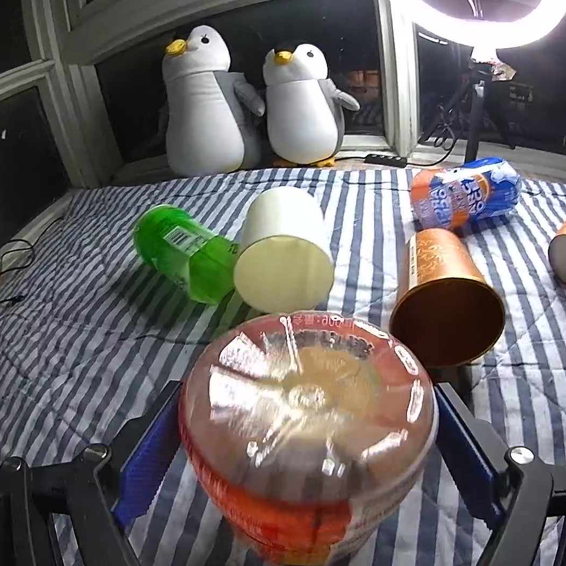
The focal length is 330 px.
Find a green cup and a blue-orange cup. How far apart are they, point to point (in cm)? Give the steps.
Green cup: at (181, 256), depth ≈ 25.6 cm
Blue-orange cup: at (466, 196), depth ≈ 28.9 cm
Offset across the image ≈ 26.8 cm
Depth offset = 28.9 - 25.6 = 3.3 cm
Distance = sqrt(offset across the image^2 + depth offset^2) = sqrt(26.8^2 + 3.3^2) = 27.0 cm
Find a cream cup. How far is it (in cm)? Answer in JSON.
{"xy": [283, 260], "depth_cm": 23.2}
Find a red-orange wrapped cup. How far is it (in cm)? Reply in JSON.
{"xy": [305, 432], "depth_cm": 8.1}
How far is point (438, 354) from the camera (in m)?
0.21
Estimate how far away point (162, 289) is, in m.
0.32
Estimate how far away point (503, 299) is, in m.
0.24
